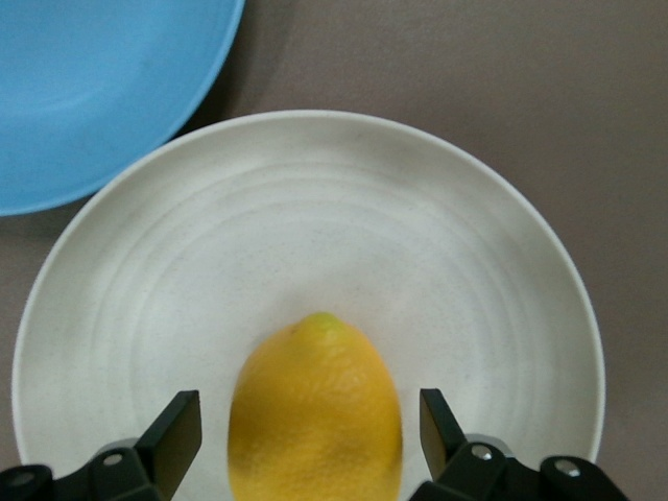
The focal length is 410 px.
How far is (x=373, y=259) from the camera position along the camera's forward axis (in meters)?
0.167

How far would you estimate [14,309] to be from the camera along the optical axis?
17.2cm

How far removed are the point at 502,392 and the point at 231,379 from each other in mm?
116

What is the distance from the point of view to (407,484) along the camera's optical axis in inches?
7.09

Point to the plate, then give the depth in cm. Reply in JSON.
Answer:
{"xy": [418, 229], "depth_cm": 16.2}

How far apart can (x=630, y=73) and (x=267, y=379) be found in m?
0.187

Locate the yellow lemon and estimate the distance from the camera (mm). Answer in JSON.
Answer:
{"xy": [316, 413], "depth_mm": 125}

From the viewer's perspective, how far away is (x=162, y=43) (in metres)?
0.152

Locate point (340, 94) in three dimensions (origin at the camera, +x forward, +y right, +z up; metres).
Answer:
(0.162, 0.002, 0.064)

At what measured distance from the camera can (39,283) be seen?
138 mm

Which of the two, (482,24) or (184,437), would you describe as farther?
(482,24)

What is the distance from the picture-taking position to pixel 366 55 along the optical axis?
6.33 inches

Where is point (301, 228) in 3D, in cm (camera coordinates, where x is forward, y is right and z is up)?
(16.4, -1.4, 1.0)

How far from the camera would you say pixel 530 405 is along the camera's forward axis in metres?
0.166

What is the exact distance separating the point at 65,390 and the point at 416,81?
18.4 centimetres

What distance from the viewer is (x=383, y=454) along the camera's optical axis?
5.11 inches

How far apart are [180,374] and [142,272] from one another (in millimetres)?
46

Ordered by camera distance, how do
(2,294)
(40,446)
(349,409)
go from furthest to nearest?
(2,294), (40,446), (349,409)

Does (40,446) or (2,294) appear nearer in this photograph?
(40,446)
